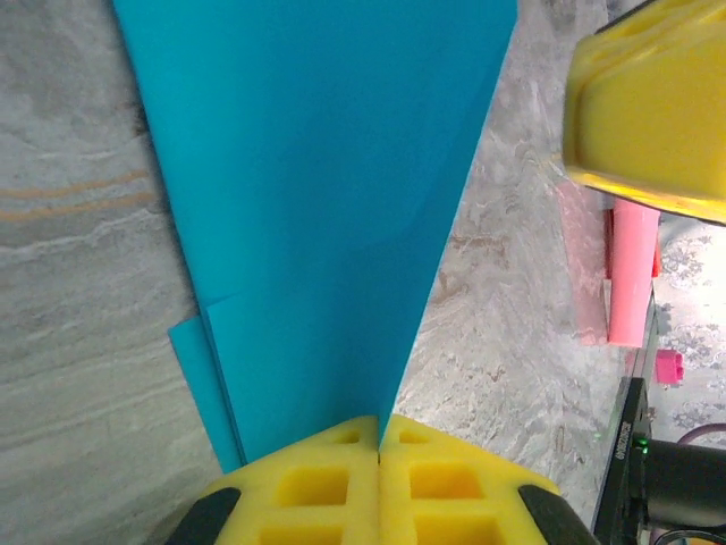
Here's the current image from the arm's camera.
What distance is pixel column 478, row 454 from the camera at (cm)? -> ~7.2 cm
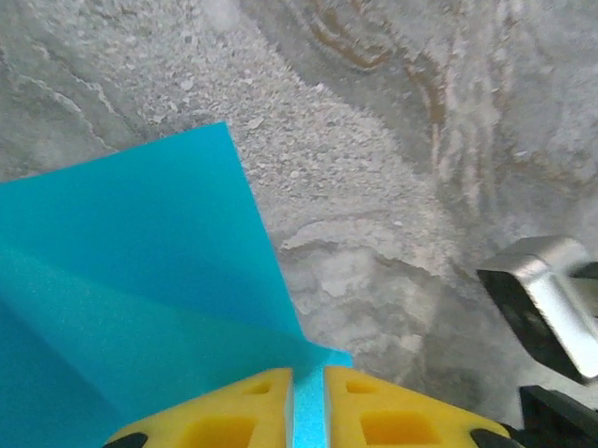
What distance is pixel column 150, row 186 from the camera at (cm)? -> ~11.0 cm
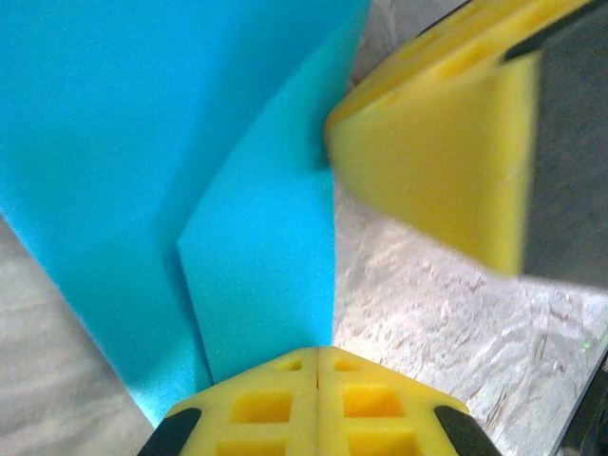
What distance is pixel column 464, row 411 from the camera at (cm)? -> ~6.1 cm
